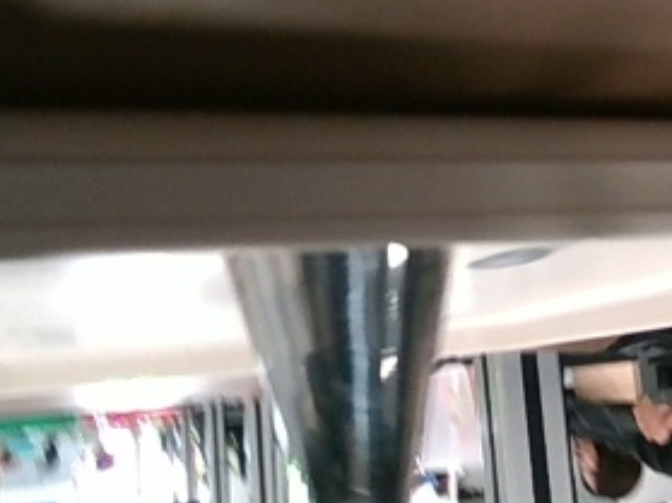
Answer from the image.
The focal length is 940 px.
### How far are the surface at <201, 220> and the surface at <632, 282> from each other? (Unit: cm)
About 22.6 centimeters.

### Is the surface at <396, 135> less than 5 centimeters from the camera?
No.

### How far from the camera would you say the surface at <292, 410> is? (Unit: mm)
About 120 millimeters.

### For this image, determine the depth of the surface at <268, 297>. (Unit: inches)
About 4.7 inches.

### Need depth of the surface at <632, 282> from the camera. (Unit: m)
About 0.282 meters.

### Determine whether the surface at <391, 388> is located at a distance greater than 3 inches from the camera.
Yes.

